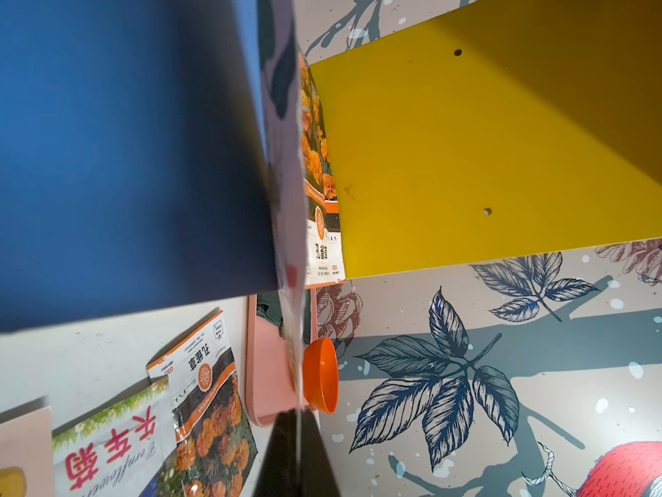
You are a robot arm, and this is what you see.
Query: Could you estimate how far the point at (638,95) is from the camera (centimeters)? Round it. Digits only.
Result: 24
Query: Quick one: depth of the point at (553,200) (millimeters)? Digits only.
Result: 251
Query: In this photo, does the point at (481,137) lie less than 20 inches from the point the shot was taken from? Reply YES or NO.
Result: YES
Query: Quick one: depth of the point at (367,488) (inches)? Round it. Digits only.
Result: 26
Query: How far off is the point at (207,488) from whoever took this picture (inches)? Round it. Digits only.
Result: 10
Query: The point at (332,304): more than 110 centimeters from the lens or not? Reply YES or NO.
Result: NO
